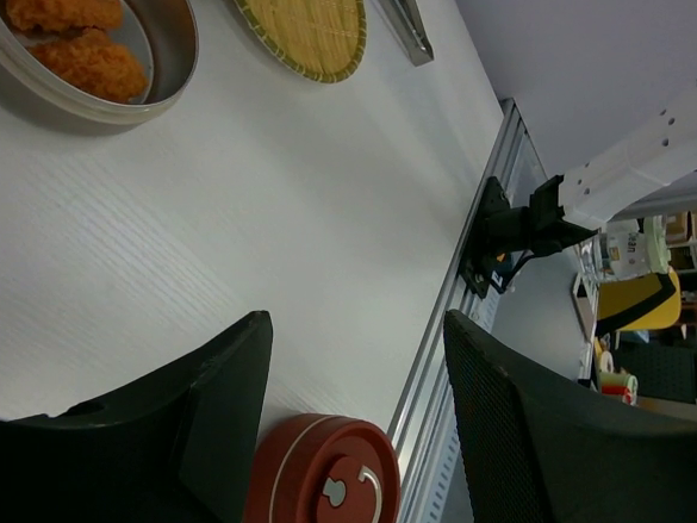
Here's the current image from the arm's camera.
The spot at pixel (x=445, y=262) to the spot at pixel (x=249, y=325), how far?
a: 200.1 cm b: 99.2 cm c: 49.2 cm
c
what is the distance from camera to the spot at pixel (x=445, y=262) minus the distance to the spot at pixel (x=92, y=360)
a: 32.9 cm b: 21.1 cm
a
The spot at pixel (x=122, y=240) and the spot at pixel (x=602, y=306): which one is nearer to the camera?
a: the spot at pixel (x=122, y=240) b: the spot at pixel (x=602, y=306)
a
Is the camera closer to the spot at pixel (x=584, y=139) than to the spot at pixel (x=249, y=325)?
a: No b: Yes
a
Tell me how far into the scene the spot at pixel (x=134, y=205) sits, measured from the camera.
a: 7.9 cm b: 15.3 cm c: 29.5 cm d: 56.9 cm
c
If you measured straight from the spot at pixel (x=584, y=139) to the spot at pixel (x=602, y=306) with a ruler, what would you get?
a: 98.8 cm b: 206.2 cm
a
